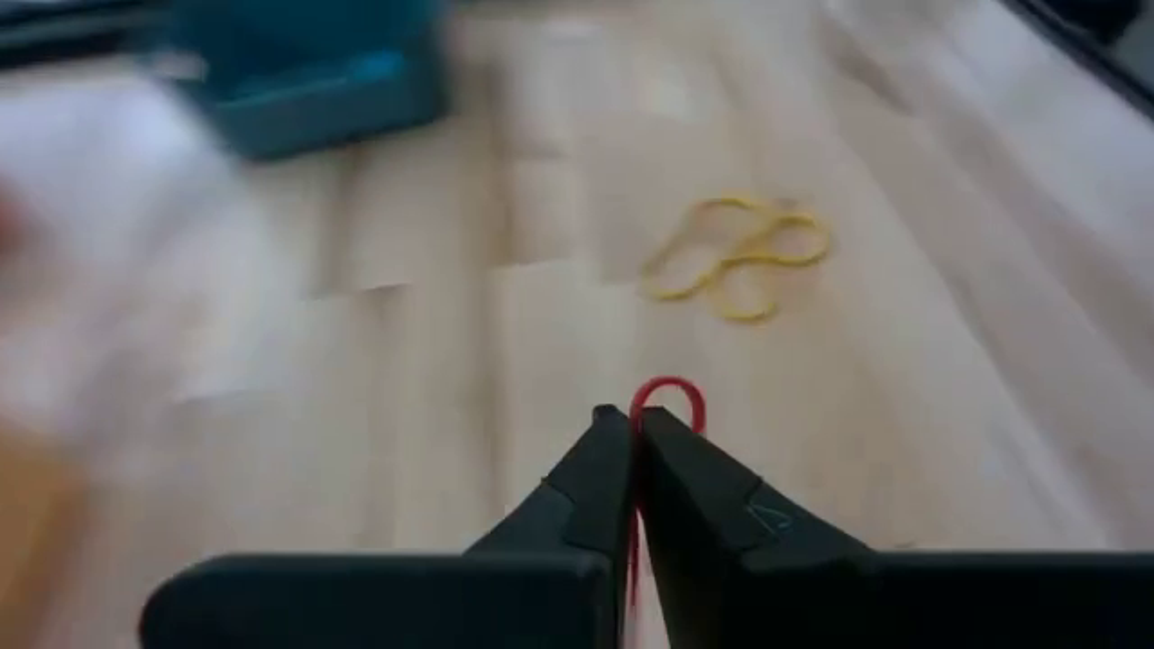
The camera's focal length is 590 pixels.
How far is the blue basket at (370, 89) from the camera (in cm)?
28.4
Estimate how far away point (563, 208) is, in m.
0.279
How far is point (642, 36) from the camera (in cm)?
36.8
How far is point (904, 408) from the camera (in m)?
0.201
